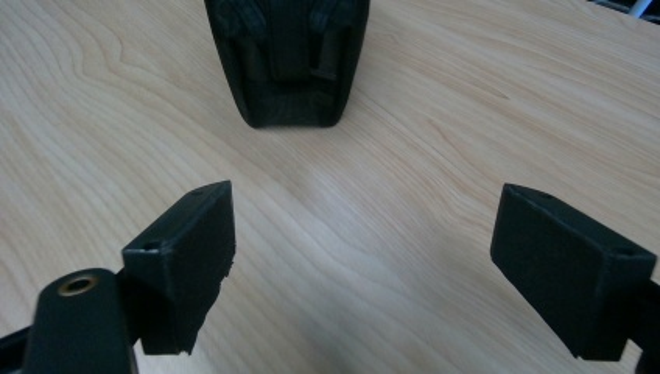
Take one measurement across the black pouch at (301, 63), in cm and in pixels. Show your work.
Actual span: about 6.8 cm
Edge pixels: (223, 63), (357, 63)
Apparent span = 357 - 223 = 134 px
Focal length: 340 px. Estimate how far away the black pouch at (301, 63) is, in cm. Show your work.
Depth = focal length * actual span / apparent span = 340 * 6.8 / 134 = 17.3 cm
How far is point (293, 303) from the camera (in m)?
0.141
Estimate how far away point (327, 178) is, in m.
0.181
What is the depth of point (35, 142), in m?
0.191
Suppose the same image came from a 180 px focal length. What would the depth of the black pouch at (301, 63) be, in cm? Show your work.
Depth = focal length * actual span / apparent span = 180 * 6.8 / 134 = 9.1 cm
